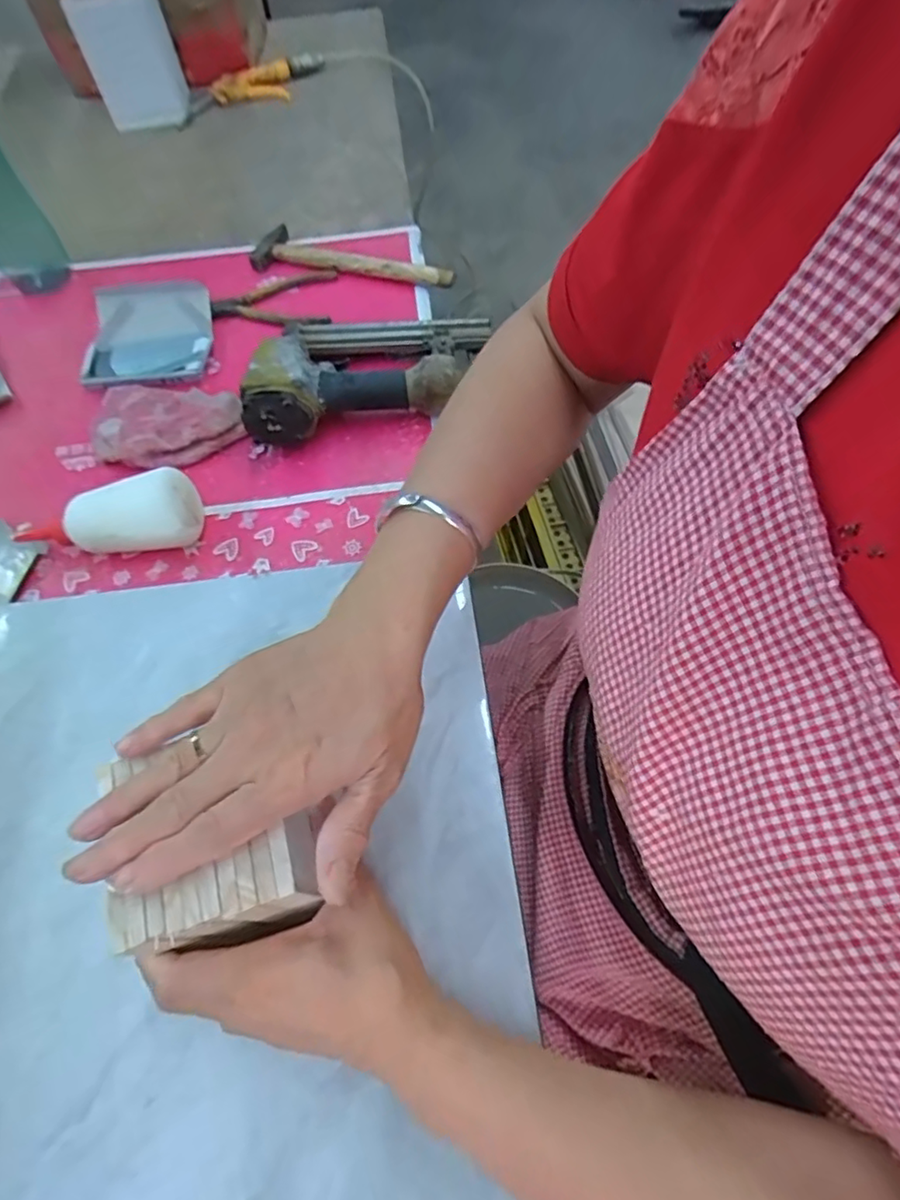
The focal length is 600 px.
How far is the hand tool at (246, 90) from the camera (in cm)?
96.5
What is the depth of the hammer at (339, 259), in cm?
71.0
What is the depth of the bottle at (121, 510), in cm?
50.9
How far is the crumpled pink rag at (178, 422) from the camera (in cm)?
58.5
